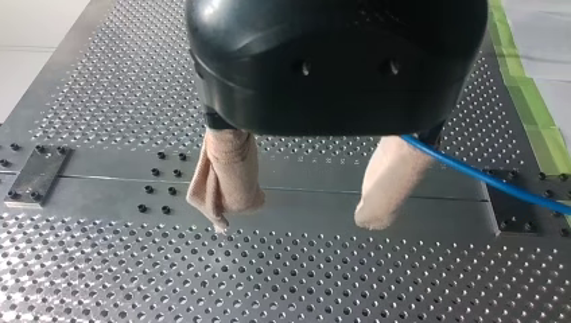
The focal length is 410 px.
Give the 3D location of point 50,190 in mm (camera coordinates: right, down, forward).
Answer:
(-315, 21, 540)

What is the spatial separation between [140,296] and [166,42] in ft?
1.60

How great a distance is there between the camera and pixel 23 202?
0.52m

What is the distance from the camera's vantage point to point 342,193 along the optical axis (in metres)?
0.54

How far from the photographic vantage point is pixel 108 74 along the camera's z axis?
69.4 centimetres

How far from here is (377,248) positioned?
49.2 cm

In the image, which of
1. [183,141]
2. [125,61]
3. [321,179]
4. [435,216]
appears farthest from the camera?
[125,61]

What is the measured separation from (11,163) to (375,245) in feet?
1.66

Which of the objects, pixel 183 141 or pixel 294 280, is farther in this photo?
pixel 183 141

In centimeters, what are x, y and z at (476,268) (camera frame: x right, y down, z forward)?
(21.5, 11.0, 47.6)

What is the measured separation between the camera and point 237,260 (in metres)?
0.48

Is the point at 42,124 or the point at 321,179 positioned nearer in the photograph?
the point at 321,179

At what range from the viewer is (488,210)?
527mm

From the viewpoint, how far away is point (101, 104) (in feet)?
2.12

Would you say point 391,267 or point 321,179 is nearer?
point 391,267

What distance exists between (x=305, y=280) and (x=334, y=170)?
0.17 metres

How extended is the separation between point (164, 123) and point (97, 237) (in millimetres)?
203

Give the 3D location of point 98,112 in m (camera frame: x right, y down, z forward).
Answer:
(-0.295, -0.096, 0.635)

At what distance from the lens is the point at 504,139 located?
60.6 centimetres

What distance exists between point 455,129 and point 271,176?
0.951ft

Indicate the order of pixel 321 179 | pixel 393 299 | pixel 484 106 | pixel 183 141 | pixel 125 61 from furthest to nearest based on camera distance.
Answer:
pixel 125 61
pixel 484 106
pixel 183 141
pixel 321 179
pixel 393 299

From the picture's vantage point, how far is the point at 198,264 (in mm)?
476

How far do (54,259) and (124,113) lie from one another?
0.814 feet
